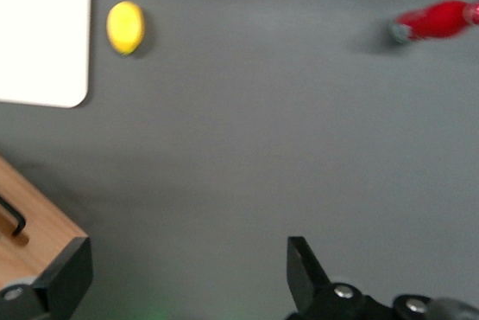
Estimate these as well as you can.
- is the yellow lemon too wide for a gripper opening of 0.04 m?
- yes
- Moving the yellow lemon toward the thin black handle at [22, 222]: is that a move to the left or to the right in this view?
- left
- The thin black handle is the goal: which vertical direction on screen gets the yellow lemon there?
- down
